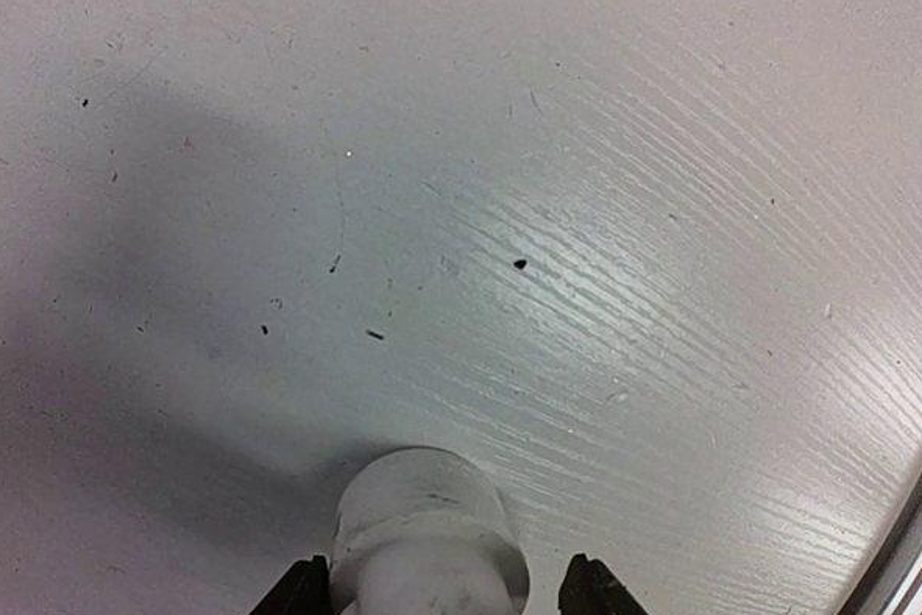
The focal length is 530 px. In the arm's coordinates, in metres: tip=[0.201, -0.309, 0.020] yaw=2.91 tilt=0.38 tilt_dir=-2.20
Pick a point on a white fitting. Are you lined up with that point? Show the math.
White fitting: at (428, 573)
Where the gripper would land: (456, 582)
Offset right in the image ≈ -0.006 m
Offset up in the image ≈ 0.010 m
Image right, in the arm's axes = (cos(yaw), sin(yaw)) = (cos(2.91), sin(2.91)) = (-0.973, 0.230)
Image up, in the arm's axes = (-sin(yaw), cos(yaw)) = (-0.230, -0.973)
Move = offset right * image right + offset up * image up = -0.006 * (-0.973, 0.230) + 0.010 * (-0.230, -0.973) = (0.004, -0.011) m
Target = tip + move = (0.201, -0.309) + (0.004, -0.011) = (0.205, -0.320) m
Distance to move = sqrt(0.004^2 + (-0.011)^2) = 0.012 m
Lined up (within 0.02 m)? 0.012 < 0.02, so yes
